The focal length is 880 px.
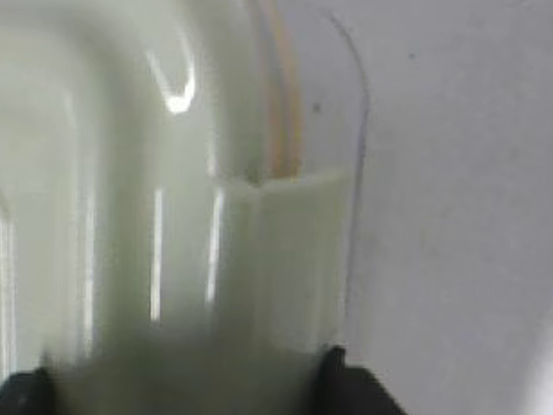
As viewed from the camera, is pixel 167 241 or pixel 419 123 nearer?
pixel 167 241

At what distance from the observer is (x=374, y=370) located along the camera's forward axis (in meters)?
0.17

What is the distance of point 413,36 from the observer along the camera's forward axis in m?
0.16

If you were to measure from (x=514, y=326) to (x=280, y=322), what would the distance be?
6.4 cm

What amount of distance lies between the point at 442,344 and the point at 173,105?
86mm

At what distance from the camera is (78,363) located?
104 mm

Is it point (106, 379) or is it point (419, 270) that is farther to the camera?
point (419, 270)

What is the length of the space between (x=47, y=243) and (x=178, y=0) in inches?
1.32

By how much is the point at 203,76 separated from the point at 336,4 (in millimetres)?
80

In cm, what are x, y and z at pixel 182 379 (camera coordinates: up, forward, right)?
(-2.0, 9.9, -1.1)

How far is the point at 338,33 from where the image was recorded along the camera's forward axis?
0.543 ft

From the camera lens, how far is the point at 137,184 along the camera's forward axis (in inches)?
3.79

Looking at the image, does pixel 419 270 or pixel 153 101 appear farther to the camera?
pixel 419 270

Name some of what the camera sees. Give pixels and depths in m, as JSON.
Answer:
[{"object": "lunch box lid", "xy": [11, 162], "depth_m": 0.107}]

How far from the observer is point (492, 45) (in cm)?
14.9

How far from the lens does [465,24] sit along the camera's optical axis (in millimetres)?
151

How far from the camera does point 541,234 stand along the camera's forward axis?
14.7cm

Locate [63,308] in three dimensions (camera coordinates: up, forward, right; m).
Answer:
(-0.012, 0.104, -0.026)
